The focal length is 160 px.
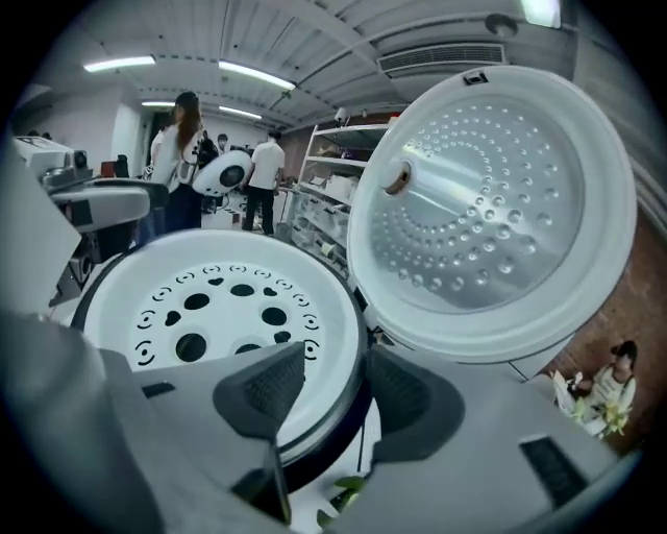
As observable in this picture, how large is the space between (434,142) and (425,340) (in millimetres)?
182

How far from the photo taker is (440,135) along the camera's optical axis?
11.2 cm

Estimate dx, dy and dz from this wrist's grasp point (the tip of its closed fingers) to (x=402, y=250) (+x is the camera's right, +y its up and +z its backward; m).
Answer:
(0.070, 0.069, -0.039)

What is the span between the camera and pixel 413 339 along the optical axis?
97 millimetres

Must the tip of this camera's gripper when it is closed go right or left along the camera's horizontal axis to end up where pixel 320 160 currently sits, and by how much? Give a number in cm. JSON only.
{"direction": "left", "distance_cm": 22.7}

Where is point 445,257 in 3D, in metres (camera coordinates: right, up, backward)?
(0.082, 0.008, -0.106)

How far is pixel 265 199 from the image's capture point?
1984 millimetres

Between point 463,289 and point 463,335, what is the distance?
0.031 m

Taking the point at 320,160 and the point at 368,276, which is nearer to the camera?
the point at 368,276

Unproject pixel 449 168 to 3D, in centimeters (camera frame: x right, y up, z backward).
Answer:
(9.7, 8.6, -10.6)

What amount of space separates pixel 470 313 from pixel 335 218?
1.689 m

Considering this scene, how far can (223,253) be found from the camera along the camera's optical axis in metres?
0.185

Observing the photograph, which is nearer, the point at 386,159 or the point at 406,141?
the point at 406,141

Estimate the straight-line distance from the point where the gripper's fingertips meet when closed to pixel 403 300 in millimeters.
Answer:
70

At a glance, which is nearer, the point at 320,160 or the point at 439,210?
the point at 439,210

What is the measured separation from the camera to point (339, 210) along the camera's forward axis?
164.5cm

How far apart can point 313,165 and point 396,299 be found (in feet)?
9.518

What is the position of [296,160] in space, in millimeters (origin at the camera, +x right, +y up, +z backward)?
(-1105, 2901, -3676)

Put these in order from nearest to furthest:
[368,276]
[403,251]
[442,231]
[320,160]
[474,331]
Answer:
1. [474,331]
2. [442,231]
3. [403,251]
4. [368,276]
5. [320,160]

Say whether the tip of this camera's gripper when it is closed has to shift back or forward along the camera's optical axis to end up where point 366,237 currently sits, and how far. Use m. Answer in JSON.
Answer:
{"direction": "forward", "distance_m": 0.094}

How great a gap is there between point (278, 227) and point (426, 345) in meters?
2.467

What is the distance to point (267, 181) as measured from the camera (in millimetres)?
1764

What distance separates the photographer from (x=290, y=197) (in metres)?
2.970

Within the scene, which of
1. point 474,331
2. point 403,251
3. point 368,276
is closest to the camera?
point 474,331

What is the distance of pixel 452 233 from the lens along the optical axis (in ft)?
0.335

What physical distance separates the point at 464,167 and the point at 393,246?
9.8 centimetres

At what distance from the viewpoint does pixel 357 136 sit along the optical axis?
1.578 m
